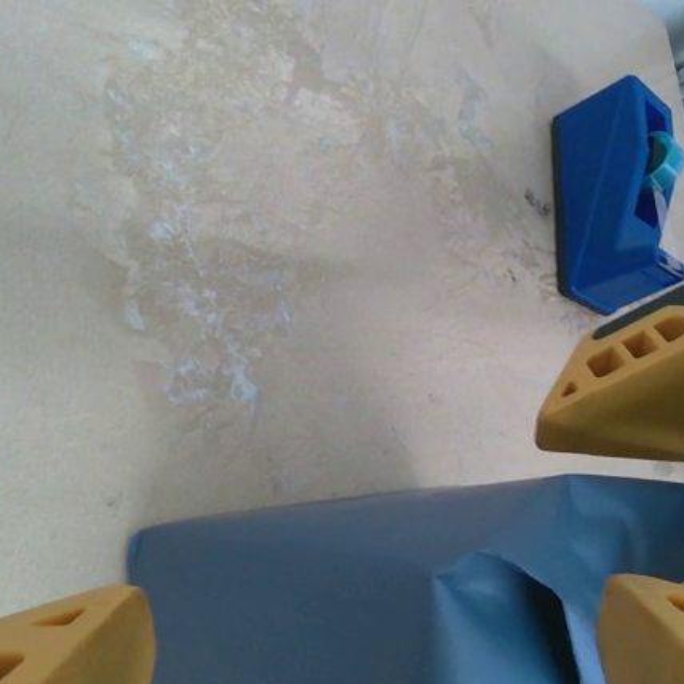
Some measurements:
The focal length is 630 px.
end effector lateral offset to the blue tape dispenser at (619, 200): 169 mm to the right
